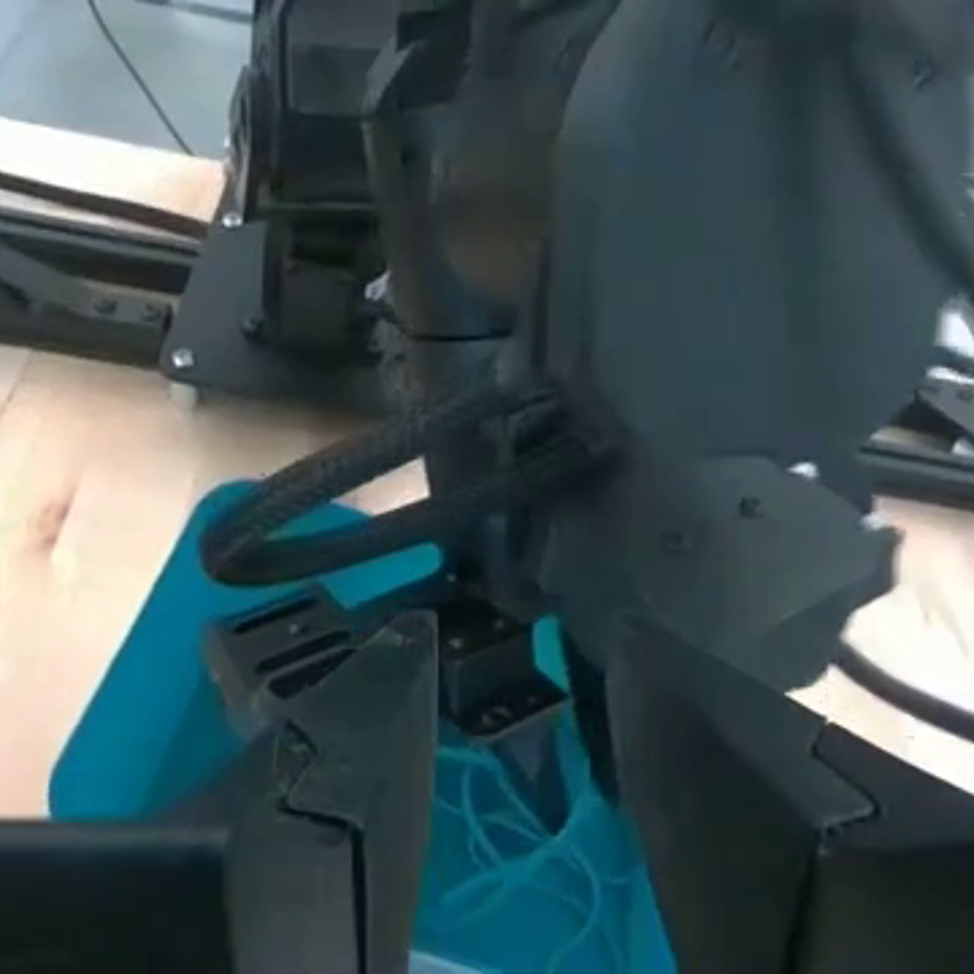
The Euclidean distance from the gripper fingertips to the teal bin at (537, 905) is 21 cm.
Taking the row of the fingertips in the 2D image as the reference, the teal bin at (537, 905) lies below it.
